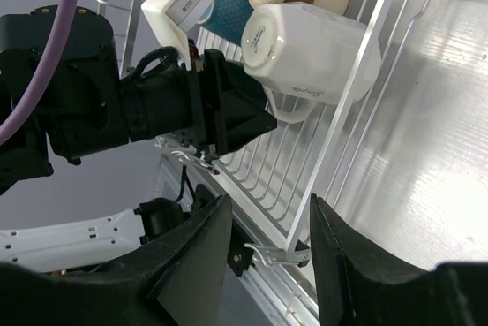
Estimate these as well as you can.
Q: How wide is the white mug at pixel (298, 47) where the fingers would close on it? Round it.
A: Approx. 10 cm.
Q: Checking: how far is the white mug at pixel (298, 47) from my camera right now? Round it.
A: Approx. 27 cm.
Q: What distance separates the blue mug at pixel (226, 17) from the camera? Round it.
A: Approx. 37 cm.
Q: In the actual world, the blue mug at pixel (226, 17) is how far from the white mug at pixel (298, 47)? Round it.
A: Approx. 14 cm.
